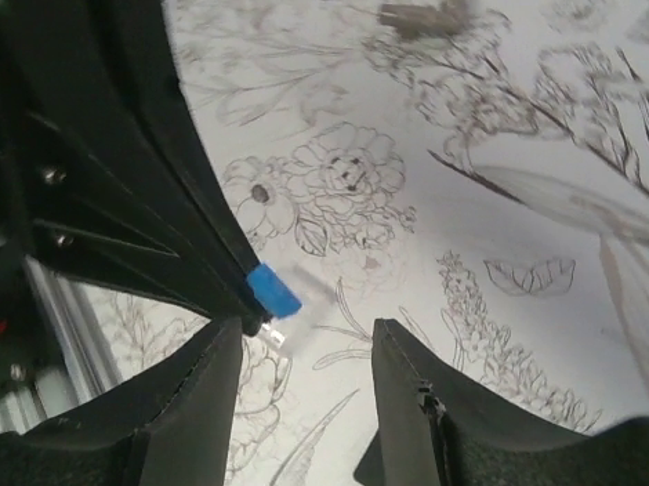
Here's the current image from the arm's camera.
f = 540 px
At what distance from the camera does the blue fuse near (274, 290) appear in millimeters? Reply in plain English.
Roughly 177 millimeters from the viewpoint.
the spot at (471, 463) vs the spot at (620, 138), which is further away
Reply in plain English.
The spot at (620, 138) is further away.
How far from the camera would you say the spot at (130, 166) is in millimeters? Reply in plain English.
The spot at (130, 166) sits about 153 millimeters away.
